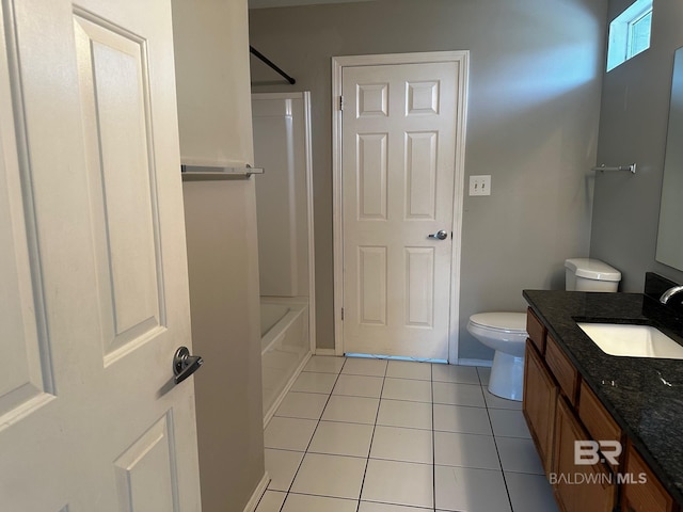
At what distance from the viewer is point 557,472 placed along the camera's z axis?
1600 mm

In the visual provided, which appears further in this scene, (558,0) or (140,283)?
(558,0)

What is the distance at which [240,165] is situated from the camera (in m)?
1.66

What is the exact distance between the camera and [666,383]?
3.88ft

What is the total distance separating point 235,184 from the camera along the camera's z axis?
163 centimetres

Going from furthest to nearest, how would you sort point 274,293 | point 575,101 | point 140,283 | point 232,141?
point 274,293, point 575,101, point 232,141, point 140,283

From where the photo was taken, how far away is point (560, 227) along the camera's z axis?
298 centimetres

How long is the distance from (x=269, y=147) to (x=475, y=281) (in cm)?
171

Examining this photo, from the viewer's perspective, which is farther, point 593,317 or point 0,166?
point 593,317

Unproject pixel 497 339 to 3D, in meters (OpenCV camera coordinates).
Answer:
(0.91, 0.49, 2.67)

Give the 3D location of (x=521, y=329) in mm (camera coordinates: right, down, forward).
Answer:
(1033, 420, 2641)

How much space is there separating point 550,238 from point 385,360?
4.60 feet

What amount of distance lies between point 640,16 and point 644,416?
90.8 inches

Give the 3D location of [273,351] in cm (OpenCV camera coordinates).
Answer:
(-39, 55, 266)

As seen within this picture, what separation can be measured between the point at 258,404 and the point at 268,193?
1.78m

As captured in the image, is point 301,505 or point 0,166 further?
point 301,505

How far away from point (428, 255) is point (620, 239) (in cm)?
114

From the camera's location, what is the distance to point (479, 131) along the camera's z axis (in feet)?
9.71

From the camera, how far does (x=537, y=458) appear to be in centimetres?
217

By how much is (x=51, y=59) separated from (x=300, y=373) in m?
2.70

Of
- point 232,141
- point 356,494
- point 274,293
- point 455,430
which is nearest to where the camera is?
point 232,141

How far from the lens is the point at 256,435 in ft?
6.21

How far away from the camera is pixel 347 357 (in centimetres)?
339
